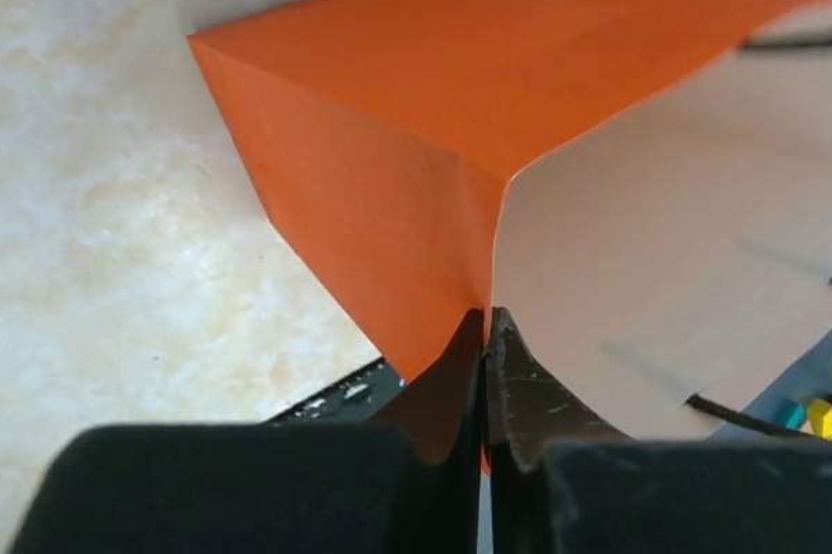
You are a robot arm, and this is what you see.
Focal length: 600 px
Tell me the sideways offset of the orange paper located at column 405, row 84 relative to the end effector. Report lengths in cm. For the orange paper: 2.3 cm to the left.
In gripper-forward terms, how far away is the orange paper from the tips (cm)? About 6.2 cm, forward only.
